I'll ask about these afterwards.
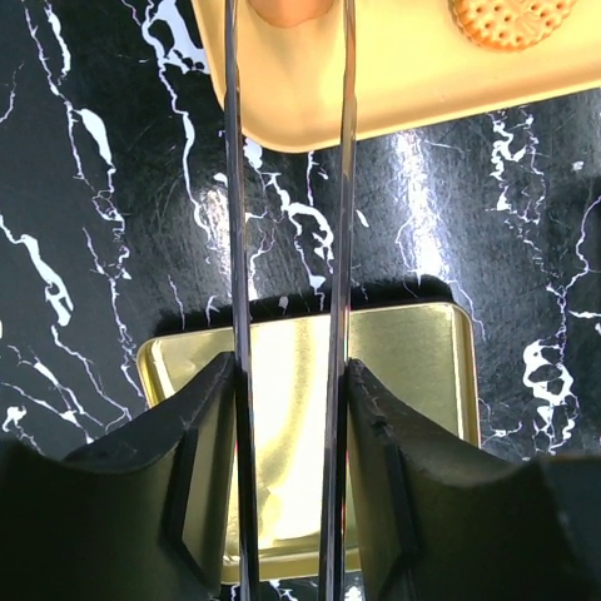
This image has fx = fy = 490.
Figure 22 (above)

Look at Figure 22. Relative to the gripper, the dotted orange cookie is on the right.
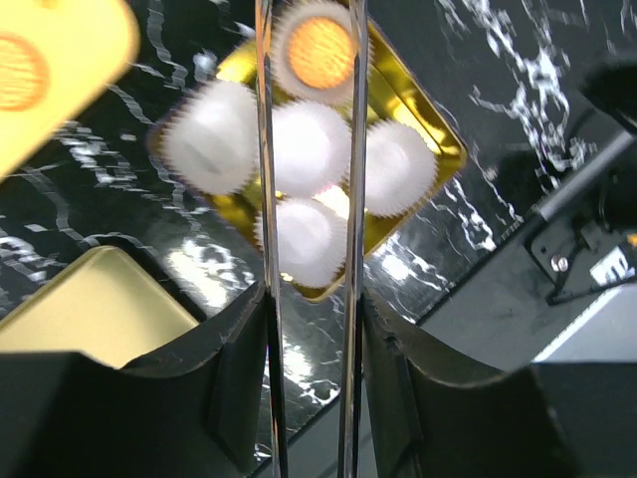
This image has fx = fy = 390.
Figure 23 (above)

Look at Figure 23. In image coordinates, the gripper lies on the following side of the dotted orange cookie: right.
